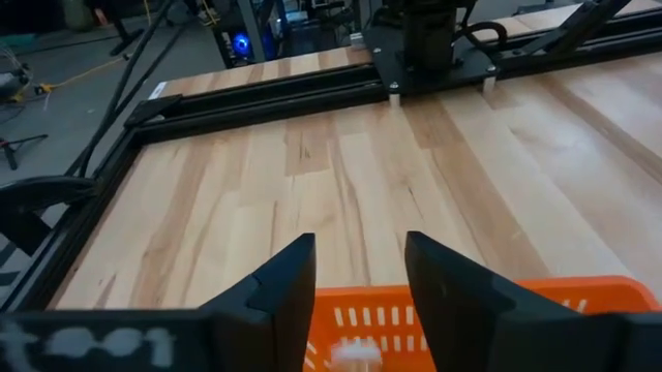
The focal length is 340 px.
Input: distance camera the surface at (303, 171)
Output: 32 centimetres
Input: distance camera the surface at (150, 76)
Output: 287 centimetres
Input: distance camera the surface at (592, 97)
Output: 33 centimetres
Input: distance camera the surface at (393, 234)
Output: 25 centimetres
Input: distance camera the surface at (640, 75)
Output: 35 centimetres
